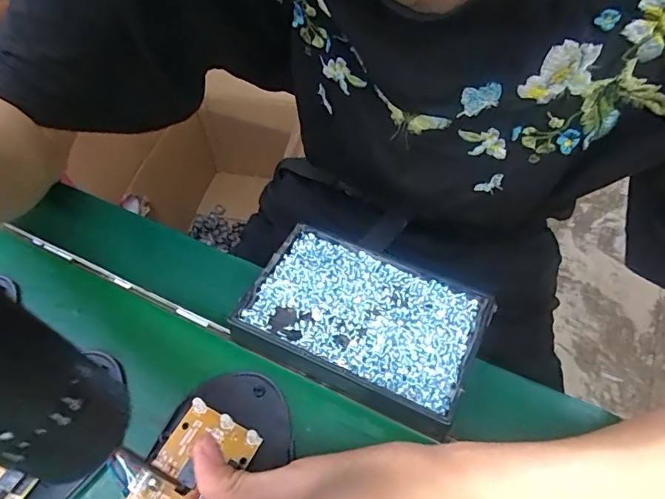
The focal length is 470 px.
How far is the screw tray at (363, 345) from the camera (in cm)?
28.9
